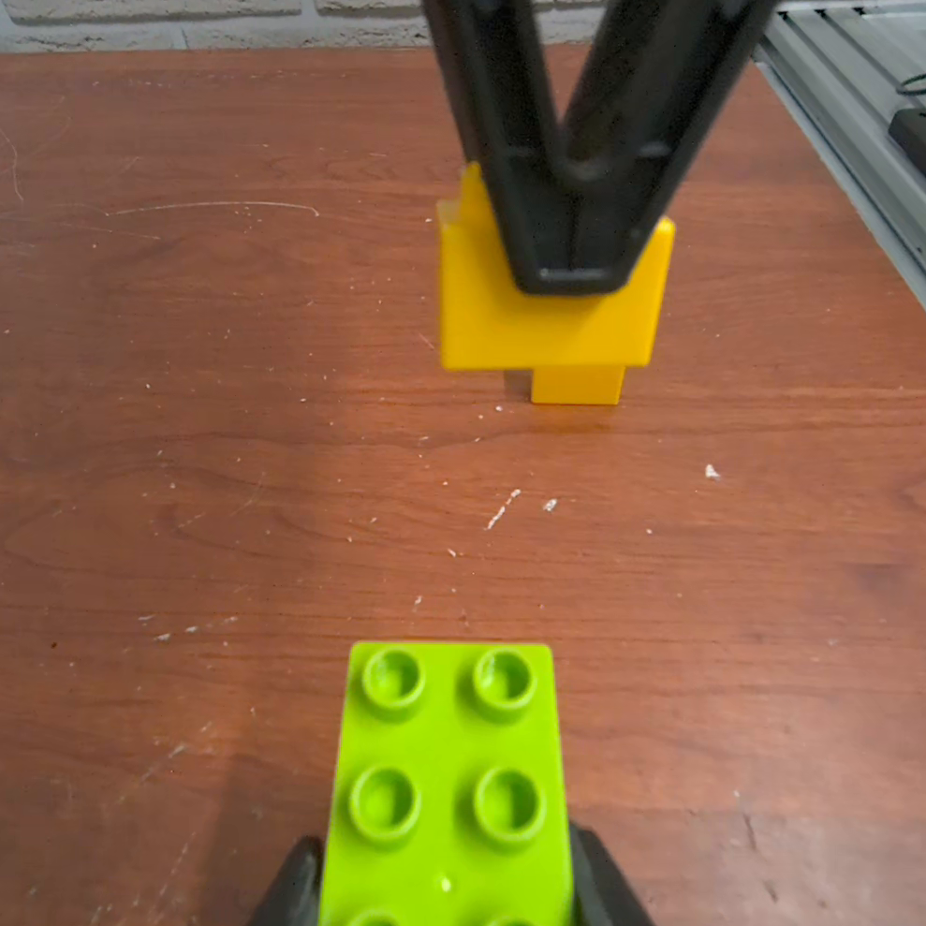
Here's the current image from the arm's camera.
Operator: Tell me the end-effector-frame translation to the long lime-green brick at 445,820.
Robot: left by 0.1 cm, then up by 1.1 cm, then back by 0.3 cm
